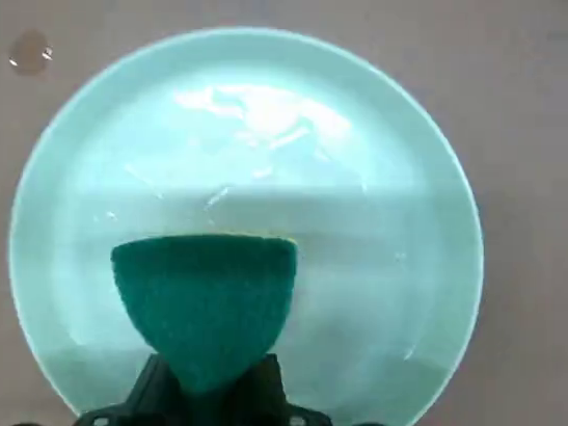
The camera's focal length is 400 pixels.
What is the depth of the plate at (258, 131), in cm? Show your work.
Physical size: about 17.8 cm
Edge pixels: (12, 209), (480, 241)
Apparent size = sqrt((480 - 12)^2 + (241 - 209)^2) = 469 px
Distance from the camera = focal length * physical size / apparent size = 400 * 17.8 / 469 = 15.2 cm
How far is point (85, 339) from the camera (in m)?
0.18
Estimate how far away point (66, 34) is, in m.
0.16
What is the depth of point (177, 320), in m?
0.12
